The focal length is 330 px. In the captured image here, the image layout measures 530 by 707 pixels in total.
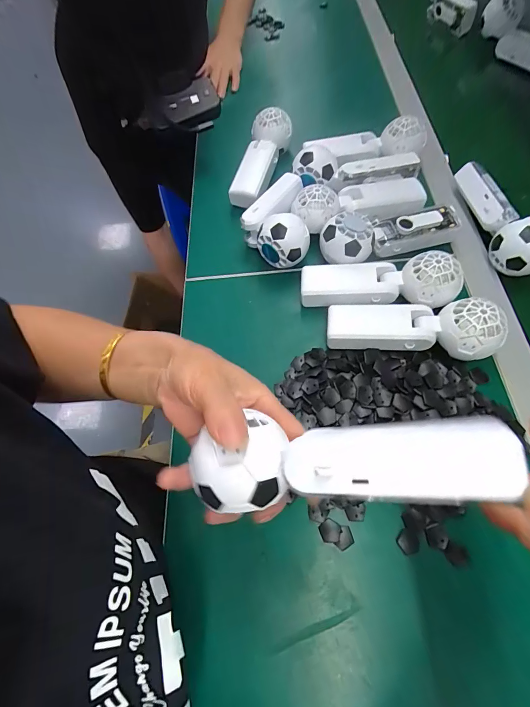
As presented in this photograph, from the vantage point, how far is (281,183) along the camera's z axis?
43.9 cm

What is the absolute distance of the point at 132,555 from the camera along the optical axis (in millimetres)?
184

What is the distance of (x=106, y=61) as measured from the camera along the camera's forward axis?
1.510 feet

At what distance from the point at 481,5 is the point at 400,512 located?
92.6cm

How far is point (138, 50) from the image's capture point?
395 mm

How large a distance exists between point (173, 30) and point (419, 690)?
614 millimetres

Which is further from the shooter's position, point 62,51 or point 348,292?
point 62,51

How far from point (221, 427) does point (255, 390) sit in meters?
0.054

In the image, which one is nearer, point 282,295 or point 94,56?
point 282,295

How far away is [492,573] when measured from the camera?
0.259 metres

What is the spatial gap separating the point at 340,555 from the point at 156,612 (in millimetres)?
166

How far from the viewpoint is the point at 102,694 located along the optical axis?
0.153 m

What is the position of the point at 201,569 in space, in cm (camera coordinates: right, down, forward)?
(-5.4, 18.6, 27.9)

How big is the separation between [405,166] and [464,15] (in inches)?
20.68

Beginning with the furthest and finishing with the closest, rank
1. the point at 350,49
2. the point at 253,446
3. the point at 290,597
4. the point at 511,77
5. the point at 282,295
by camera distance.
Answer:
1. the point at 350,49
2. the point at 511,77
3. the point at 282,295
4. the point at 290,597
5. the point at 253,446

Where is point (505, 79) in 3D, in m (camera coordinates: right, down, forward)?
(0.454, -0.517, 0.614)

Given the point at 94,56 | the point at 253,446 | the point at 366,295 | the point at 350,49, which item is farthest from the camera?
the point at 350,49

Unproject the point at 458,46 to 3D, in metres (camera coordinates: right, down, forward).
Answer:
(0.408, -0.646, 0.683)

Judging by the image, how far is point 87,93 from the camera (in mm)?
611

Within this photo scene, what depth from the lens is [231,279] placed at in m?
0.430

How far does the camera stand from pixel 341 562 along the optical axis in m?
0.281

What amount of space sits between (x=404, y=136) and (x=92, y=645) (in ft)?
1.972
